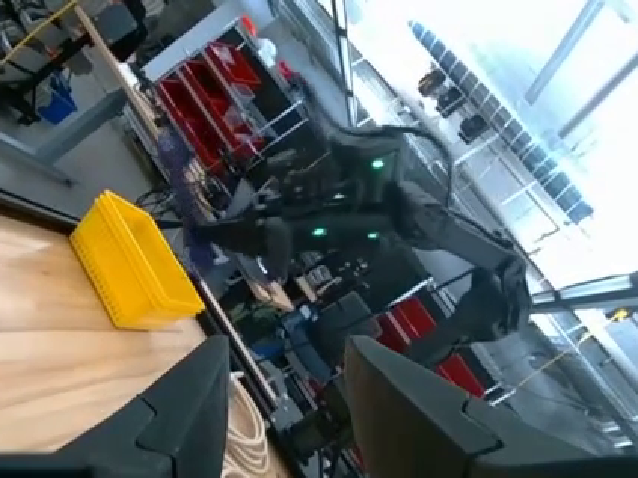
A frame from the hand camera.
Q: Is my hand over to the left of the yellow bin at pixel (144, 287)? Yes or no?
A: no
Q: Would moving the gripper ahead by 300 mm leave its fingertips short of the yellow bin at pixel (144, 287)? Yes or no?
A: yes
